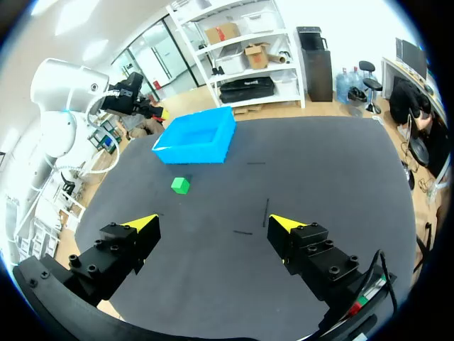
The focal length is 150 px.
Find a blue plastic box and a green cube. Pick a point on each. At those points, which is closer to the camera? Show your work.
Blue plastic box: at (197, 138), depth ~ 50.2 cm
Green cube: at (180, 185), depth ~ 35.1 cm
Depths: 35.1 < 50.2
Answer: green cube
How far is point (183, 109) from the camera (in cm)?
273.3
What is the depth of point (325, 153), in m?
0.283
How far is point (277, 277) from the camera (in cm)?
17.6
